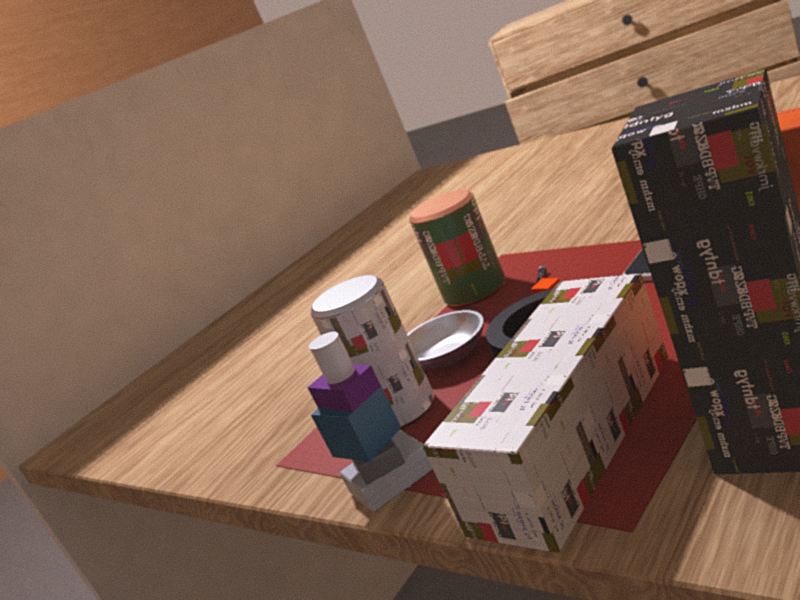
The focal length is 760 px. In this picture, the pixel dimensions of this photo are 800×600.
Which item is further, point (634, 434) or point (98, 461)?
point (98, 461)

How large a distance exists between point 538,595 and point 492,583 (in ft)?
0.320

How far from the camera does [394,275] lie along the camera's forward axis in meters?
1.020

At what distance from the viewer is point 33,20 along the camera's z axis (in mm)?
3459

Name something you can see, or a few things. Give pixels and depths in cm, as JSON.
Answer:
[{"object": "box", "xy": [724, 261], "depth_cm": 38.3}, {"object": "bowl", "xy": [446, 338], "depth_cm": 75.7}]

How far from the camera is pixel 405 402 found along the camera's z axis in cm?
63.4

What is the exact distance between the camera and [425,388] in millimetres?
649

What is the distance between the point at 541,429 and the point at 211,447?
0.434 metres

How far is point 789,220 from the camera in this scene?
370mm

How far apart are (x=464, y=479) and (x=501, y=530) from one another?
0.131 feet

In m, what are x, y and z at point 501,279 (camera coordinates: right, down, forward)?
(0.110, -0.022, 0.825)

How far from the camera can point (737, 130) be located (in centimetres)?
35.0

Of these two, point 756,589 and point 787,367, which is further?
point 787,367

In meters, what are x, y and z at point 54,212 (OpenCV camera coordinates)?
(-0.457, -0.116, 1.004)

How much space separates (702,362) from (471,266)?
1.317 ft

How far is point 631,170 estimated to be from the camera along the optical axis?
14.97 inches

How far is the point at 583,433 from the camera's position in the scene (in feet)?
1.551

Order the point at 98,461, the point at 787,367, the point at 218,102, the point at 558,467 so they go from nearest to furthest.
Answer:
the point at 787,367
the point at 558,467
the point at 98,461
the point at 218,102
